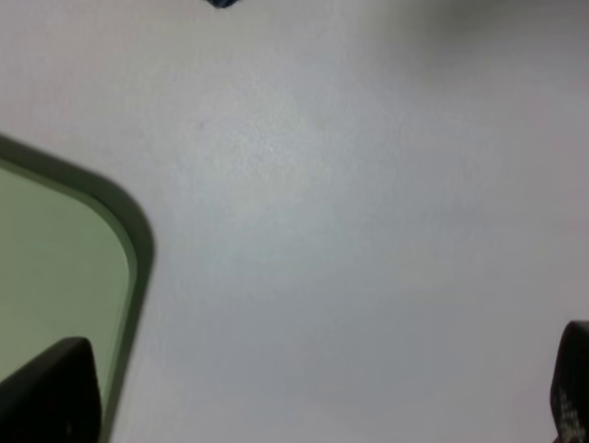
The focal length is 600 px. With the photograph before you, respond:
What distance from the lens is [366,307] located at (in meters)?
0.27

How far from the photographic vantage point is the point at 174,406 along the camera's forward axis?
0.32 m

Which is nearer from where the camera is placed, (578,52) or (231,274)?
(578,52)

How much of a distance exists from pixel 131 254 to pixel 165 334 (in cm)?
4.9

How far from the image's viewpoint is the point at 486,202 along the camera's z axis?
240 millimetres

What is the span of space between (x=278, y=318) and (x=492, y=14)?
160 millimetres

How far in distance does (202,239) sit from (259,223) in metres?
0.03

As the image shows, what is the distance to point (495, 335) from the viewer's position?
0.26 meters

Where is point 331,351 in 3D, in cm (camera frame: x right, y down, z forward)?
(1.8, 6.2, 28.5)

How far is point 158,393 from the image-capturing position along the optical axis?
0.32 metres

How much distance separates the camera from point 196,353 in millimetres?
306

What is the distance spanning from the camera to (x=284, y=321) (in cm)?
28.6

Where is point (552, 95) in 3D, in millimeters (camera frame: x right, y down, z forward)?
(94, -46, 220)

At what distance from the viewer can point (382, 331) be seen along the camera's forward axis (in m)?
0.27

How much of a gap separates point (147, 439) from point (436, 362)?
17.1 cm

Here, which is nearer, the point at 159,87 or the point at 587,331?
the point at 587,331

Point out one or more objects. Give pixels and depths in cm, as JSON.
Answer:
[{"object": "tray", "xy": [39, 265], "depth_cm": 30.4}]

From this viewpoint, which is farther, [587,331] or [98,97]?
[98,97]
